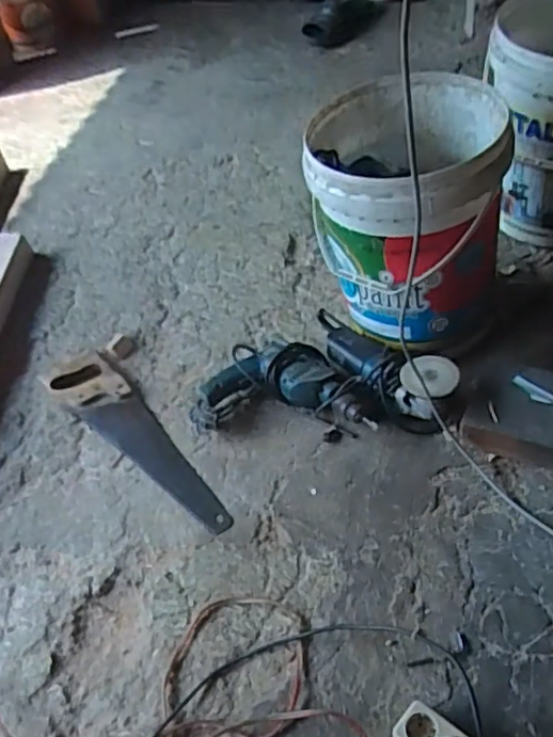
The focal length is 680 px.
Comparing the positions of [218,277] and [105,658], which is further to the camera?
[218,277]

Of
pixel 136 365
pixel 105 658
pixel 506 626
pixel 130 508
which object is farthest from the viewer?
pixel 136 365

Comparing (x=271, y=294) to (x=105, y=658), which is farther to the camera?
(x=271, y=294)

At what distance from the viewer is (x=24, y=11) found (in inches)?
86.99

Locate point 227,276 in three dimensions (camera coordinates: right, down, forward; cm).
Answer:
(-8.5, -17.4, 148.2)

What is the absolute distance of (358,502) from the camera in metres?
1.05

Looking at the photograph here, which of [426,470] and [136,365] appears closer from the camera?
[426,470]

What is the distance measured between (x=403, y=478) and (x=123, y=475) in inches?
18.70

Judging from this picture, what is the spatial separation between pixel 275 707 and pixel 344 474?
37.9 centimetres

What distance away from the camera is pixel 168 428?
1.22 meters

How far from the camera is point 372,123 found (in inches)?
47.31

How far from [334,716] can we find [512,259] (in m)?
0.94

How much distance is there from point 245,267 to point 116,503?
0.58m

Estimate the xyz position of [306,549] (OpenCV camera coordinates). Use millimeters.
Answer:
(52, 279, 1003)

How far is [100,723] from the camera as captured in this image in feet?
2.96

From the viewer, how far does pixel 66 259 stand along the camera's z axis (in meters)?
1.58

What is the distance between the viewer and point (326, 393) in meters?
1.13

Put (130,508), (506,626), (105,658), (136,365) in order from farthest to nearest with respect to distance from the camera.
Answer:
1. (136,365)
2. (130,508)
3. (105,658)
4. (506,626)

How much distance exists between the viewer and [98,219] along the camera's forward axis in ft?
5.54

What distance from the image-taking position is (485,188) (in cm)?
98.4

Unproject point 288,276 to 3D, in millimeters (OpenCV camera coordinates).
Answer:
(40, -174, 1452)

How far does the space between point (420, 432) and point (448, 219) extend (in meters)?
0.34

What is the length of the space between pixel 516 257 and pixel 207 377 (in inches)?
25.98
